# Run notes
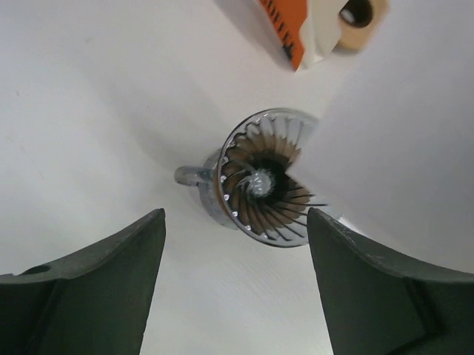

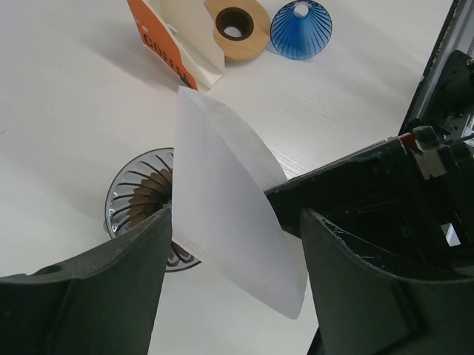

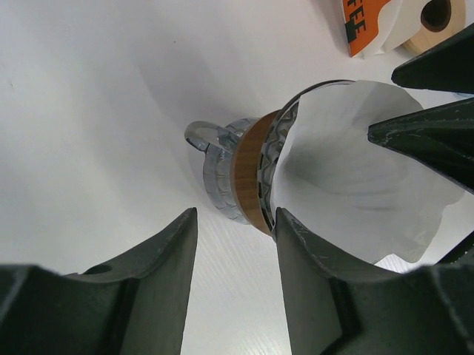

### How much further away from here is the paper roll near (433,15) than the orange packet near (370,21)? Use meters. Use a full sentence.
The depth gap between the orange packet near (370,21) and the farther paper roll near (433,15) is 0.067 m.

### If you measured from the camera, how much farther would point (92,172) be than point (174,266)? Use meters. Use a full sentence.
Relative to the camera, point (92,172) is deeper than point (174,266) by 0.167 m.

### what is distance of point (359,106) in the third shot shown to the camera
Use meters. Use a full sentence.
The z-distance from the camera to point (359,106) in the third shot shown is 0.168 m.

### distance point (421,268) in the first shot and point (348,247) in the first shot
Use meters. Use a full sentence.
A string stretched from point (421,268) in the first shot to point (348,247) in the first shot would measure 0.024 m.

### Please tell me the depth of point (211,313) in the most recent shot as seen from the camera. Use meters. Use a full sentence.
The range from the camera to point (211,313) in the most recent shot is 0.307 m.

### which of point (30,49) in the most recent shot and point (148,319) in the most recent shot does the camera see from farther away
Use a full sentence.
Out of point (30,49) in the most recent shot and point (148,319) in the most recent shot, the one further from the camera is point (30,49) in the most recent shot.

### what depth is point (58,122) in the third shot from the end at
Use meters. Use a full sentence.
Along the camera's viewing axis, point (58,122) in the third shot from the end is 0.347 m out.

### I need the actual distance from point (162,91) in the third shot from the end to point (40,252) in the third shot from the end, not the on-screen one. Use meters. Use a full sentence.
A string stretched from point (162,91) in the third shot from the end to point (40,252) in the third shot from the end would measure 0.240 m.

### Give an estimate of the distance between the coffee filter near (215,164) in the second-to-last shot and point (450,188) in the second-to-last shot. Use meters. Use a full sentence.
A straight line from the coffee filter near (215,164) in the second-to-last shot to point (450,188) in the second-to-last shot would be 0.105 m long.

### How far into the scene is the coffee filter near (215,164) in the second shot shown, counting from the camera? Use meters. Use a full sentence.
The distance from the camera to the coffee filter near (215,164) in the second shot shown is 0.158 m.

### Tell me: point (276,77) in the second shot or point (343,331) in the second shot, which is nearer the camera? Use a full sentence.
In the depth comparison of point (276,77) in the second shot and point (343,331) in the second shot, the closer one is point (343,331) in the second shot.

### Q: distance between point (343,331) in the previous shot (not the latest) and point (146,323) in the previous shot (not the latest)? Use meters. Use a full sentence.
Point (146,323) in the previous shot (not the latest) lies at a distance from point (343,331) in the previous shot (not the latest) of about 0.072 m.

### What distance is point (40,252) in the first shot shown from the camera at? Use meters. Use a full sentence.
Seen from the camera, point (40,252) in the first shot shown lies at a depth of 0.329 m.

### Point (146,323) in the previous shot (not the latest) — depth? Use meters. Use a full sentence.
The depth of point (146,323) in the previous shot (not the latest) is 0.110 m.

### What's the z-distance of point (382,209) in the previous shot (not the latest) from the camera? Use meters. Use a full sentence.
The depth of point (382,209) in the previous shot (not the latest) is 0.129 m.

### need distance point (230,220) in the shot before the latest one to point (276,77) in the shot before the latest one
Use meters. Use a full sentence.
The 3D distance between point (230,220) in the shot before the latest one and point (276,77) in the shot before the latest one comes to 0.369 m.

